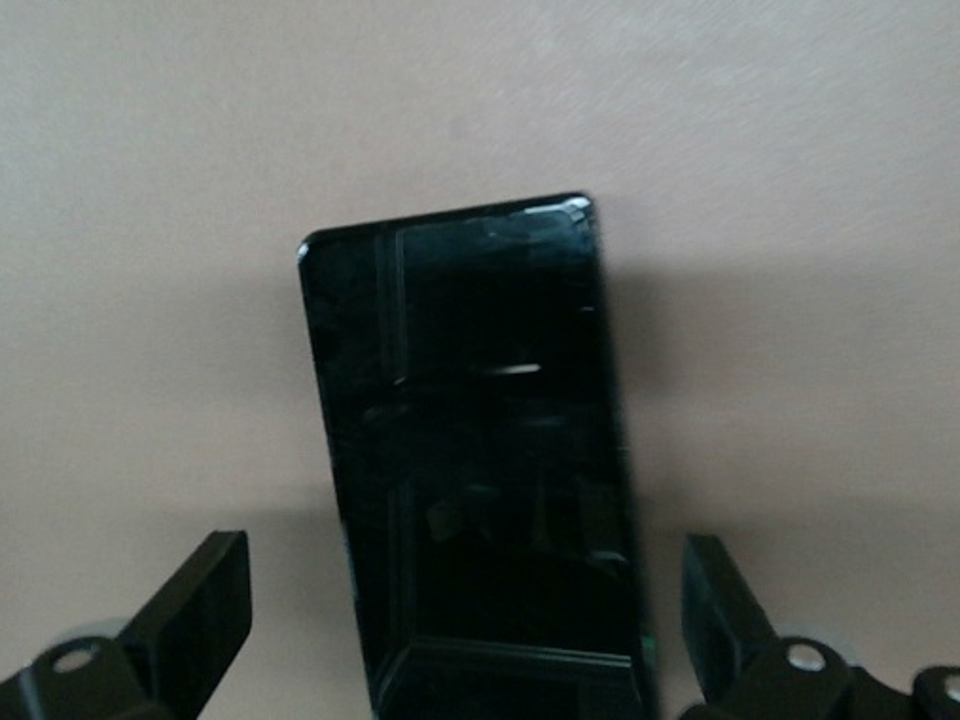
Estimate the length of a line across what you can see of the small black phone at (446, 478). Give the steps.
True size: about 6.9 cm
Edge pixels: (337, 493), (626, 454)
Apparent size = sqrt((626 - 337)^2 + (493 - 454)^2) = 292 px
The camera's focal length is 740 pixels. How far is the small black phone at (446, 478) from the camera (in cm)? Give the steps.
Depth = focal length * true size / apparent size = 740 * 6.9 / 292 = 17.5 cm
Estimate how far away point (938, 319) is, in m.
0.163
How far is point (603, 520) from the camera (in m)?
0.168
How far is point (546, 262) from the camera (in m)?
0.164
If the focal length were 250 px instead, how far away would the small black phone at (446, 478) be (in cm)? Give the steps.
Depth = focal length * true size / apparent size = 250 * 6.9 / 292 = 5.9 cm
